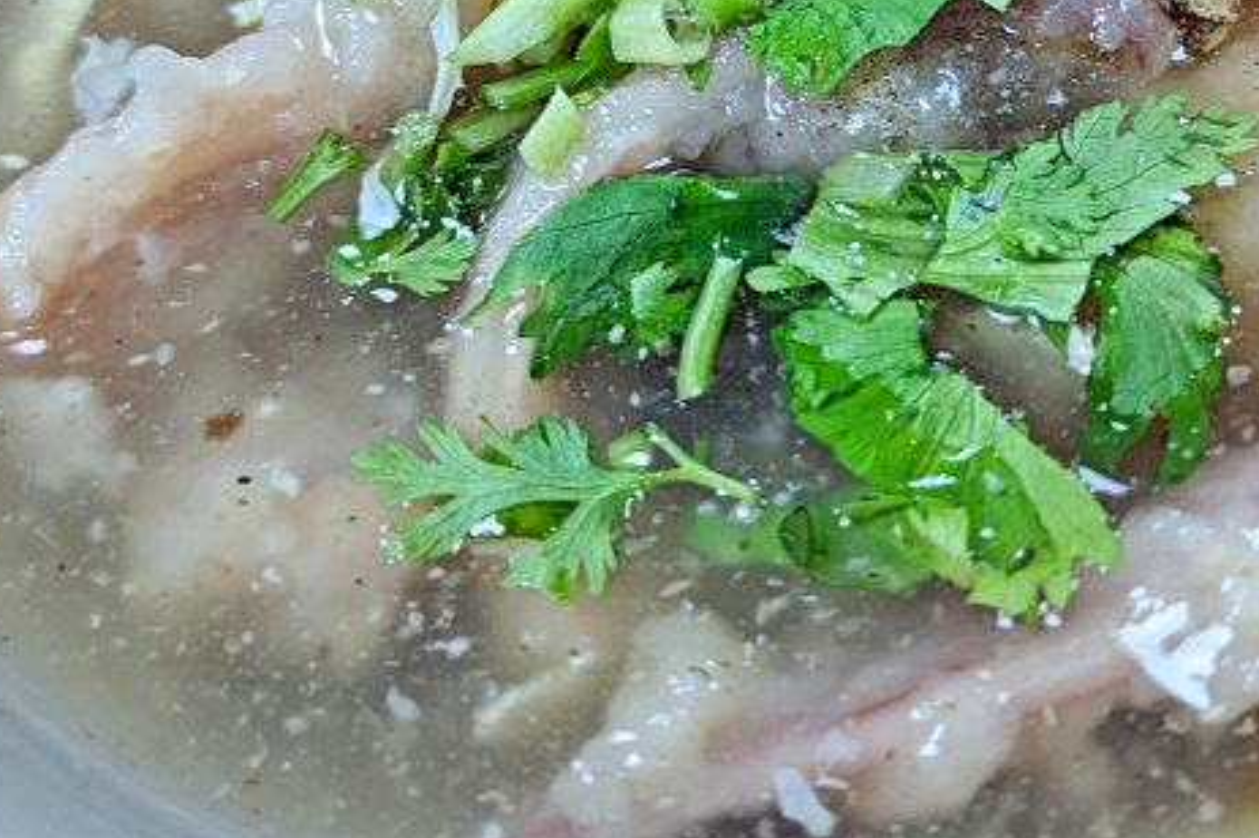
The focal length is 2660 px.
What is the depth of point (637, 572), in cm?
15.5
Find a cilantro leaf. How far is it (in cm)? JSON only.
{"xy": [1015, 210], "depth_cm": 15.2}
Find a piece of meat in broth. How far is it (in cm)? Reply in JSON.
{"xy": [1127, 629], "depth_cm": 14.8}
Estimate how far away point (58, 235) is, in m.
0.16
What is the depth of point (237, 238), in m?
0.17
